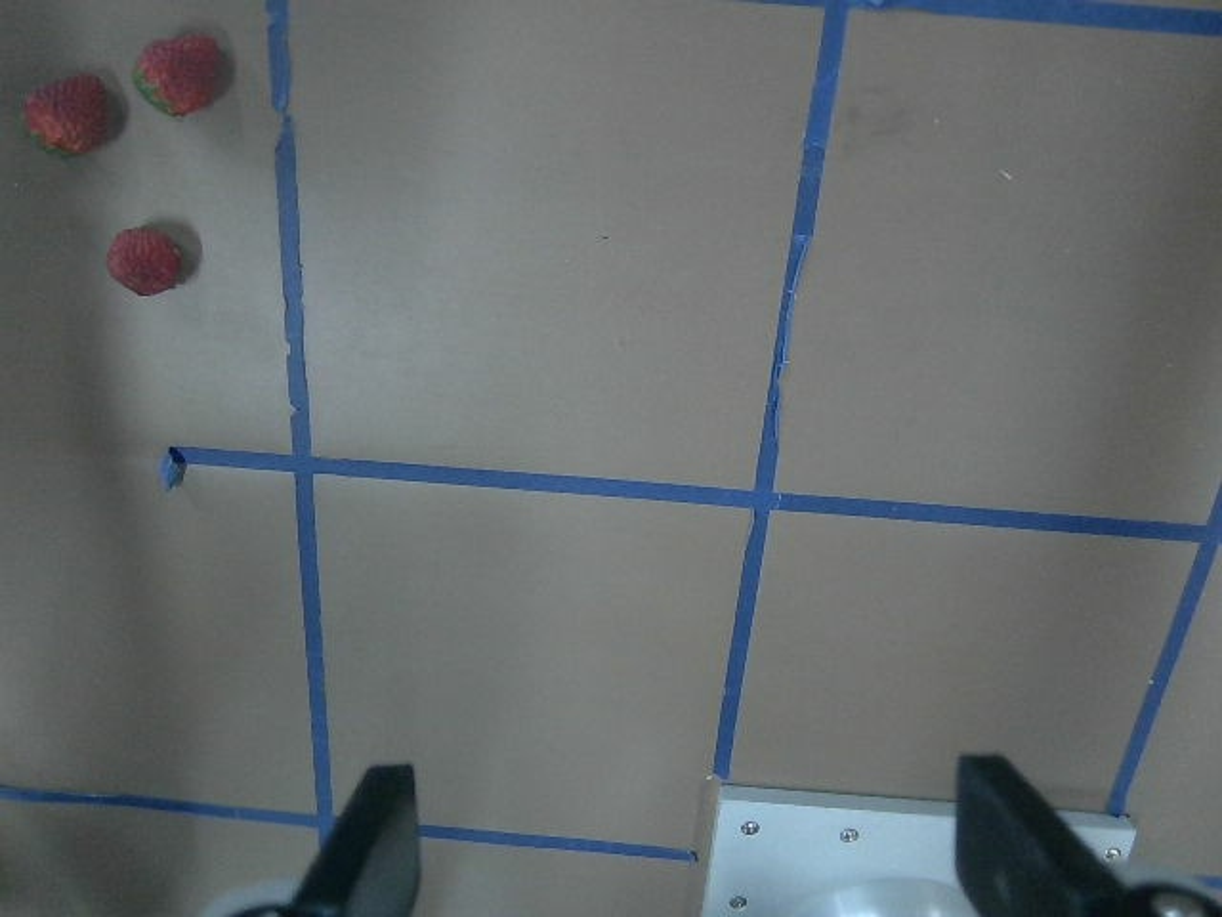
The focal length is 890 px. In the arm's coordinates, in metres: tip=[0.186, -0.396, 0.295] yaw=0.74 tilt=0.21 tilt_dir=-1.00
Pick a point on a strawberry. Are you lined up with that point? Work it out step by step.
Strawberry: pixel (176, 75)
Spot straight below the gripper: (663, 392)
Offset right in the image ≈ -0.204 m
Offset up in the image ≈ 0.150 m
Image right, in the arm's axes = (cos(yaw), sin(yaw)) = (cos(0.74), sin(0.74)) = (0.738, 0.674)
Image up, in the arm's axes = (-sin(yaw), cos(yaw)) = (-0.674, 0.738)
Move = offset right × image right + offset up × image up = -0.204 × (0.738, 0.674) + 0.150 × (-0.674, 0.738) = (-0.252, -0.027) m
Target = tip + move = (0.186, -0.396) + (-0.252, -0.027) = (-0.066, -0.423) m
Distance to move = √((-0.252)² + (-0.027)²) = 0.253 m
Lined up (within 0.02 m)? 0.253 ≥ 0.02, so no
